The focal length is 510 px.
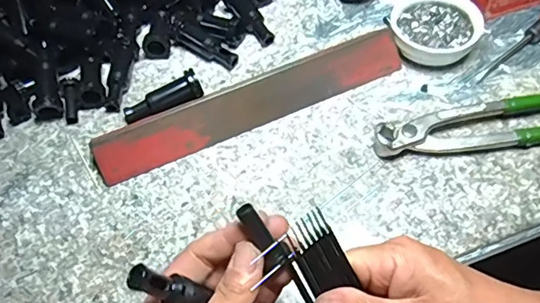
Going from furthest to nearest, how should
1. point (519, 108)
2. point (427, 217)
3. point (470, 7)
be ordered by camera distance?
point (470, 7) > point (519, 108) > point (427, 217)

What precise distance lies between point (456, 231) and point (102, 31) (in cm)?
33.0

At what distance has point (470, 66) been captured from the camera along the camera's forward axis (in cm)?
44.1

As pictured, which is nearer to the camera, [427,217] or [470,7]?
[427,217]

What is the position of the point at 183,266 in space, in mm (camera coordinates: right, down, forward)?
(-46, 61, 268)

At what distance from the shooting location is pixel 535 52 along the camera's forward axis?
448 millimetres

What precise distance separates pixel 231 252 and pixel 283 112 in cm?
17.8

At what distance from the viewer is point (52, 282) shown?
1.143ft

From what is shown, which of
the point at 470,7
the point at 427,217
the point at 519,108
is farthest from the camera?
the point at 470,7

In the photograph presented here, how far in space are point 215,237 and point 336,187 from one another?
0.445ft

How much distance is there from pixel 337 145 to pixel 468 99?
11.5 centimetres

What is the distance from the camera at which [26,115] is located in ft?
1.415

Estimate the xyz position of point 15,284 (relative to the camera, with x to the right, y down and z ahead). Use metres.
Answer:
(-0.178, 0.093, 0.349)

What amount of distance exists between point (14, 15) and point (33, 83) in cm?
8.0

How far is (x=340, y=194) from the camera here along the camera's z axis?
1.242 ft

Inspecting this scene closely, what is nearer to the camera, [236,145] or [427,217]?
[427,217]

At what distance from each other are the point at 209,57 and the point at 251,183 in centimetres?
13.7

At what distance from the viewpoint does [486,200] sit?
0.370 meters

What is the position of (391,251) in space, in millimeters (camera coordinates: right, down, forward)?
(66, 54, 278)

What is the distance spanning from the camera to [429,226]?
0.361 meters

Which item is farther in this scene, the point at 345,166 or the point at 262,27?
the point at 262,27

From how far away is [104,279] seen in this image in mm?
349

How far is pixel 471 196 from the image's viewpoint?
0.372 metres
